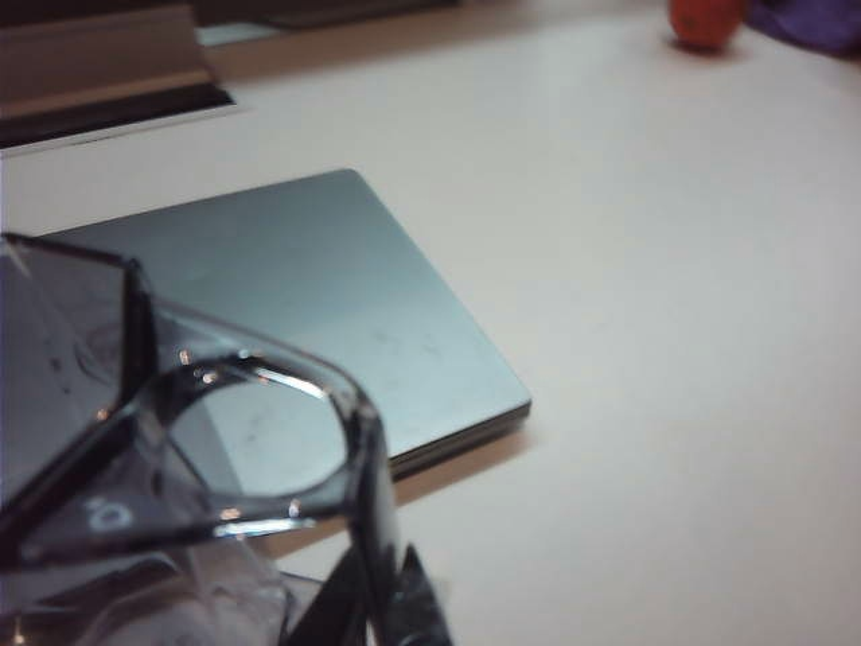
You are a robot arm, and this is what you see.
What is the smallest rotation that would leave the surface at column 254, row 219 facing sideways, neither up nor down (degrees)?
89 degrees
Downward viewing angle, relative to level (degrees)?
44 degrees
